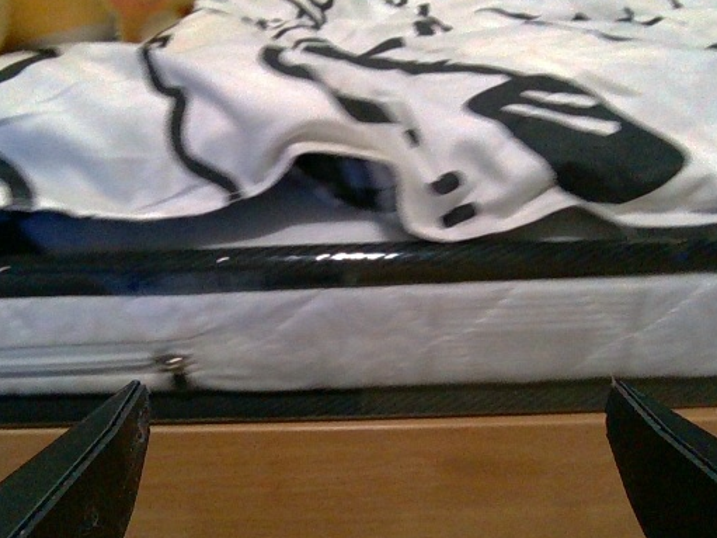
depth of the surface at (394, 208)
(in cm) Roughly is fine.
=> about 24cm
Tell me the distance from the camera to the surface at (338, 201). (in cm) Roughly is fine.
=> about 24cm
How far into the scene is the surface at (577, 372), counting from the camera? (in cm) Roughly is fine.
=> about 25cm
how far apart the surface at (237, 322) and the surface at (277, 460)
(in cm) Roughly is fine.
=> about 6cm
